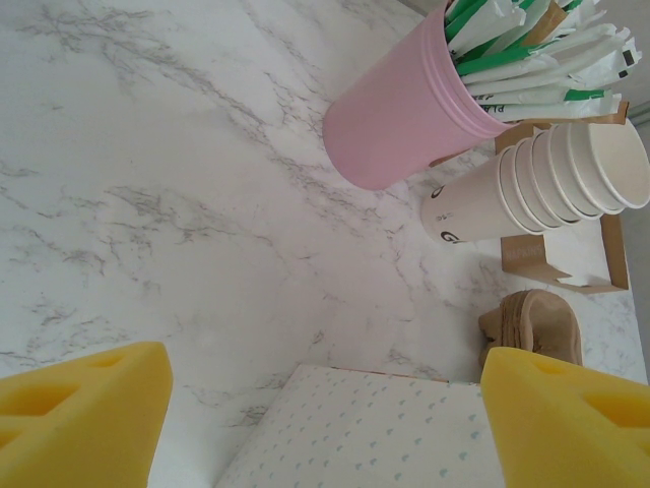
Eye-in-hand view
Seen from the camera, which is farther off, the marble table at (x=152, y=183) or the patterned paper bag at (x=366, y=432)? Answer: marble table
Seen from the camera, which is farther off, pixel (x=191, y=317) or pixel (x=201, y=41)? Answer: pixel (x=201, y=41)
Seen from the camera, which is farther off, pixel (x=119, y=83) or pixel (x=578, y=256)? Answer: pixel (x=578, y=256)
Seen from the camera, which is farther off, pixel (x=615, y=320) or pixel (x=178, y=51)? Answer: pixel (x=615, y=320)
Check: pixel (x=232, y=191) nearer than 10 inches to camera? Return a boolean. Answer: false
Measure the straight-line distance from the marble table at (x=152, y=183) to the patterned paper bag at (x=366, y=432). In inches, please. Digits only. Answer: 9.1
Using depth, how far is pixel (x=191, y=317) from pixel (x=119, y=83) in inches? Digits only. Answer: 7.4
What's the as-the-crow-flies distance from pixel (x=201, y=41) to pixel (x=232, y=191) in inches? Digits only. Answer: 5.5
